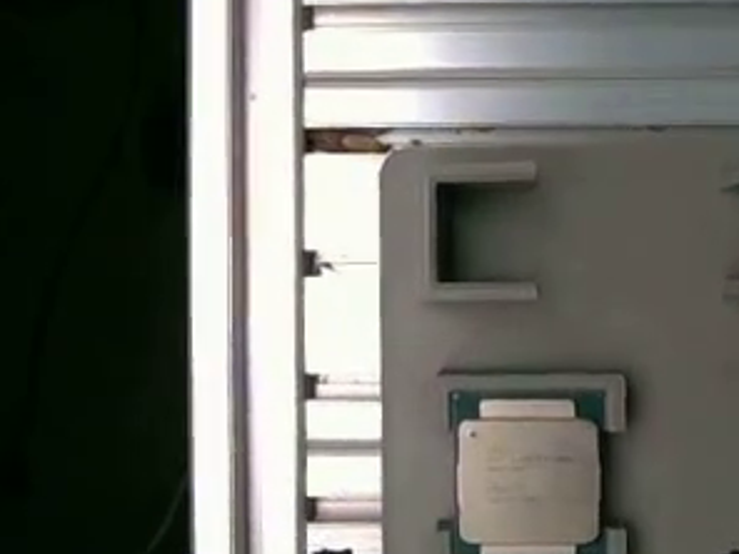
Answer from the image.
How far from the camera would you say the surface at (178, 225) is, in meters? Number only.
1.174

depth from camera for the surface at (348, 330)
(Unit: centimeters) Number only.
32.3

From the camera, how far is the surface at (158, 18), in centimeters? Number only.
117.2

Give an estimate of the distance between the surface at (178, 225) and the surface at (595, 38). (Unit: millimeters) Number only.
910

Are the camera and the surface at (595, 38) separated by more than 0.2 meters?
yes

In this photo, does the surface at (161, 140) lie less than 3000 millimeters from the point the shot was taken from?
yes

